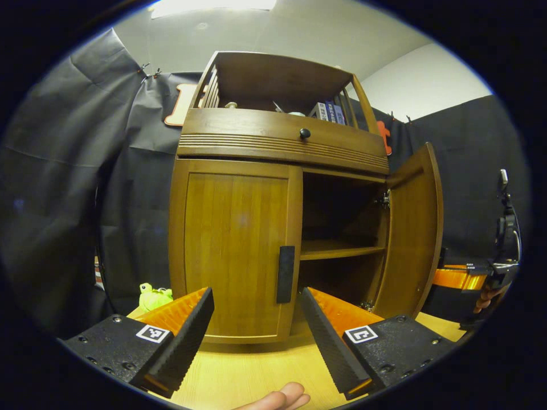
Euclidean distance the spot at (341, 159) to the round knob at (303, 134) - 4.4 in
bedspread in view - False
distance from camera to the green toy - 13.6 in
